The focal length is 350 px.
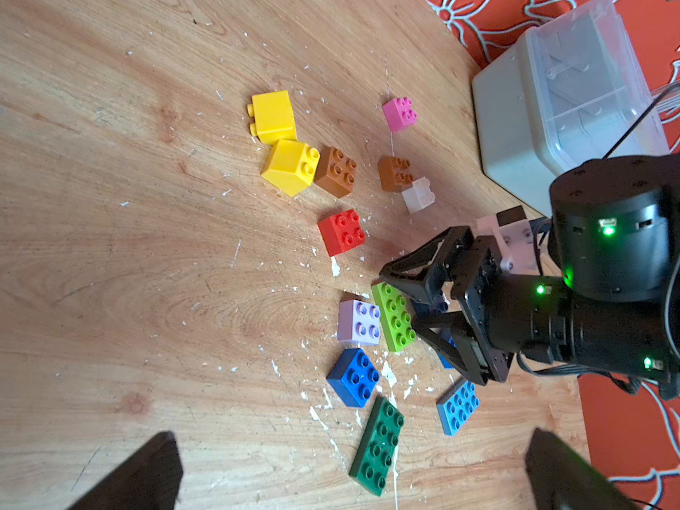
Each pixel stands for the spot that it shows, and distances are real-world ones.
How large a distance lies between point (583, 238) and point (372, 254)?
18.7 cm

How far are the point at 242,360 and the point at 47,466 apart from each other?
0.106 m

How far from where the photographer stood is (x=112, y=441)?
0.191 metres

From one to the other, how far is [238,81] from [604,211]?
0.904 feet

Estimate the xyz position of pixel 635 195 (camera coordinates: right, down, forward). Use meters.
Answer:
(0.159, -0.030, 0.183)

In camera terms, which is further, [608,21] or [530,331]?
[608,21]

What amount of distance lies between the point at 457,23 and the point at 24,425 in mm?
746

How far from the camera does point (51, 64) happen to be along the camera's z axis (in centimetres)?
20.7

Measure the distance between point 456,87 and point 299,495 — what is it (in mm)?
578

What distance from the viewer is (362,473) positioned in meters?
0.281

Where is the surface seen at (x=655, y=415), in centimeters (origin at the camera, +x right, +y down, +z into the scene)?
(56.3, 26.9, 61.1)

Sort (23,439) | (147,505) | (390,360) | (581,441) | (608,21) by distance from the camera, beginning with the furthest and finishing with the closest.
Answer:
(581,441) → (608,21) → (390,360) → (23,439) → (147,505)

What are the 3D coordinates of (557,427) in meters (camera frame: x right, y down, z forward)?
(0.353, 0.262, 0.561)

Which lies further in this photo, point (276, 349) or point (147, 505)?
point (276, 349)

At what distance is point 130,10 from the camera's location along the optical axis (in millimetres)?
243

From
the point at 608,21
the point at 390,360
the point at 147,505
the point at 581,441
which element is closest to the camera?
the point at 147,505

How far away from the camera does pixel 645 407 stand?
0.622m

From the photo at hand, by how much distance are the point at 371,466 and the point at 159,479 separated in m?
0.232

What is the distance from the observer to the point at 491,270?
0.287 metres

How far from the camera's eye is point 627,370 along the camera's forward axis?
0.706ft

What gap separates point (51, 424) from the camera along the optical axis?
0.177 metres

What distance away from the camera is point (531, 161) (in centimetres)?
51.5

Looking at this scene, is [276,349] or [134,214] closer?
[134,214]
